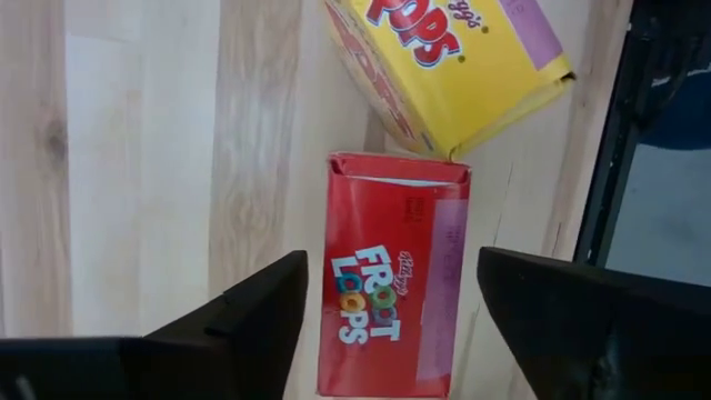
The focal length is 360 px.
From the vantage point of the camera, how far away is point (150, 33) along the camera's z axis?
20.2 cm

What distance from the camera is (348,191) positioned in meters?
0.096

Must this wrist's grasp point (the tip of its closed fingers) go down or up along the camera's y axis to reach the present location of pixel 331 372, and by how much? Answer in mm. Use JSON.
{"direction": "down", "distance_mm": 30}

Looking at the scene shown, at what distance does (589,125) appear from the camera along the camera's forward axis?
0.702 ft

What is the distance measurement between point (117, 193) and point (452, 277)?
0.697 ft

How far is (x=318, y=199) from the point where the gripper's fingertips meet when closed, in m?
0.120

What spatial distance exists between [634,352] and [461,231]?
0.165 feet

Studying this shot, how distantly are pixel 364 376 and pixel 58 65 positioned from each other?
240 millimetres

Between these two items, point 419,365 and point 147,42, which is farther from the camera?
point 147,42

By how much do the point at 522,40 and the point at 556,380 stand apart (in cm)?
7.7

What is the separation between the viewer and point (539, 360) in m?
0.078

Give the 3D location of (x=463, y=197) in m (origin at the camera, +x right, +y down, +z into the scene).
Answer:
(0.029, -0.002, 0.098)

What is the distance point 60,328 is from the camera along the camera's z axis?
0.768 ft

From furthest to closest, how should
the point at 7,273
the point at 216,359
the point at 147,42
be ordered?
1. the point at 7,273
2. the point at 147,42
3. the point at 216,359

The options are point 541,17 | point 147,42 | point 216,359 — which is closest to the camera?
point 216,359

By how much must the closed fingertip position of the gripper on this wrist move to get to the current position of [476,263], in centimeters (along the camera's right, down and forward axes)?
(6.5, 2.0, 12.1)

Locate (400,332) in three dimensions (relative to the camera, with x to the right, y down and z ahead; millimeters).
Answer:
(12, 36, 101)

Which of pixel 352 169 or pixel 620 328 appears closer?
pixel 620 328

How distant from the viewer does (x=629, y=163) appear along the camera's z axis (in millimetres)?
216

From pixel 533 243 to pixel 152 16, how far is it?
26.4 cm

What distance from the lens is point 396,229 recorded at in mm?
96

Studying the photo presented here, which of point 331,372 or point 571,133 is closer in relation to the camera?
point 331,372

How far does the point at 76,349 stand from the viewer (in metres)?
0.035

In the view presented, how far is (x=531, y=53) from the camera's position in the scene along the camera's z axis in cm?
8.8

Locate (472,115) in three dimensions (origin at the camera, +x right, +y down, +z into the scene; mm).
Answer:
(29, -22, 91)

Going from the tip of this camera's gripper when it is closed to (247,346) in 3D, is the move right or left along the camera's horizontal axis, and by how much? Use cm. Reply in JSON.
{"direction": "left", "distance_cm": 3.0}

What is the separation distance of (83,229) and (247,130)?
0.122 metres
